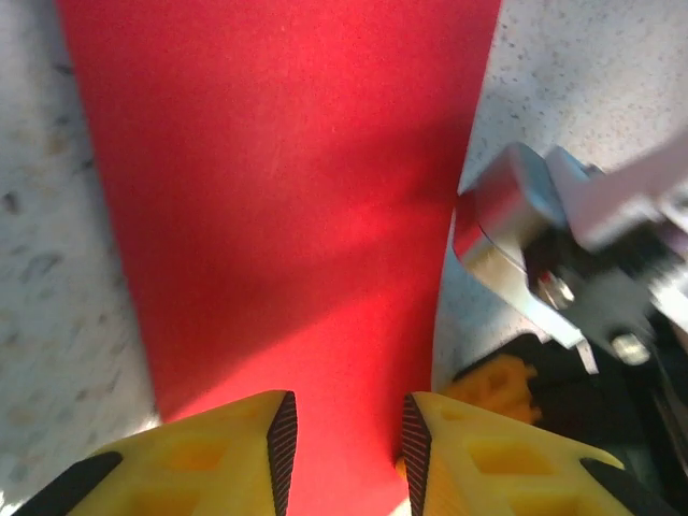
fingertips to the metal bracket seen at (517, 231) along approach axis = 14 millimetres
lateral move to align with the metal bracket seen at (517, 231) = right 35 millimetres
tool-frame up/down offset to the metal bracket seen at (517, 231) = up 38 millimetres
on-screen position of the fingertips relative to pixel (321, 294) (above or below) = below
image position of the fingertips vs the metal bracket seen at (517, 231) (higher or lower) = lower
